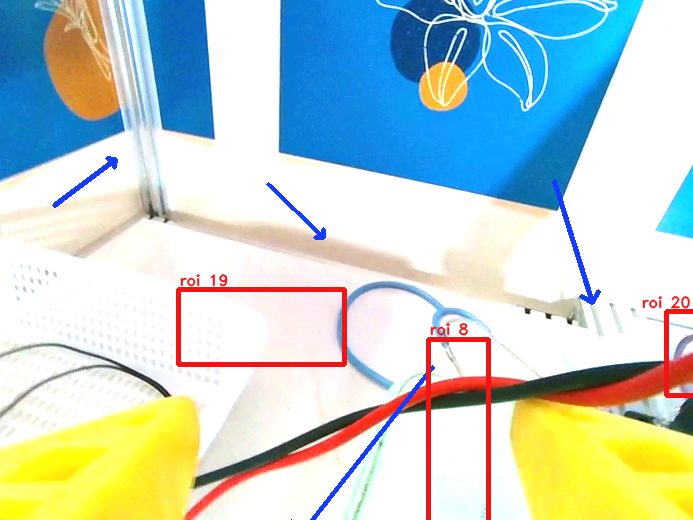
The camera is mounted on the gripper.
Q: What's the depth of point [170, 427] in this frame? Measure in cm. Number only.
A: 8.3
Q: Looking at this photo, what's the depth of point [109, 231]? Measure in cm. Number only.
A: 69.4
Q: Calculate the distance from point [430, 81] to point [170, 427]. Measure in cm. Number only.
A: 55.3
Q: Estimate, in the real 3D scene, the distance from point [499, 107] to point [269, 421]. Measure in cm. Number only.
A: 46.2
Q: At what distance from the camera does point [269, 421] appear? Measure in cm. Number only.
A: 41.8
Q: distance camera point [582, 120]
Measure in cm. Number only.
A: 52.1
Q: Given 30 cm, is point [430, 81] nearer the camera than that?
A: No
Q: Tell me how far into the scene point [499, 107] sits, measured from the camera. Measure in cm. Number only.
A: 54.1
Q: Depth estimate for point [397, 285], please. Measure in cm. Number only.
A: 61.0
